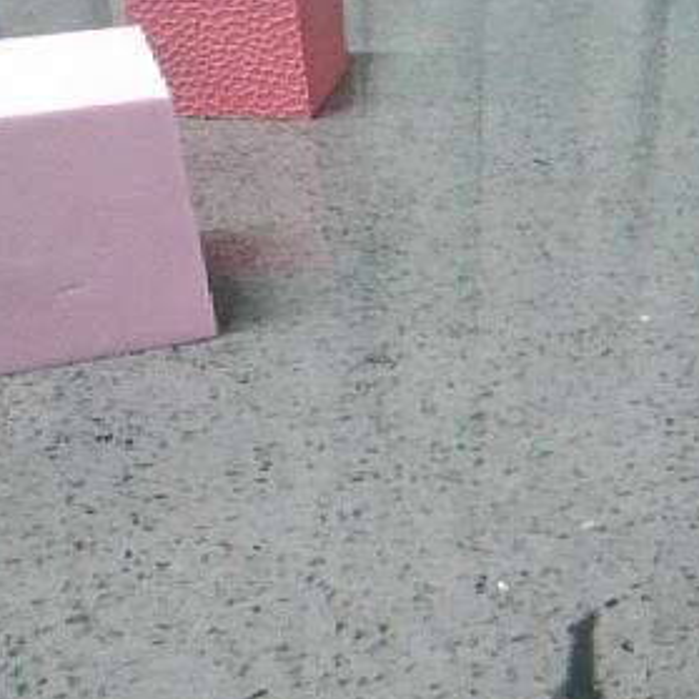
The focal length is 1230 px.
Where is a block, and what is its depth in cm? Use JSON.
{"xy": [23, 151], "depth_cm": 26.4}
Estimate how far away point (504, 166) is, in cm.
39.6
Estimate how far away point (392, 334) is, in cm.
30.3
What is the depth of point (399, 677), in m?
0.204
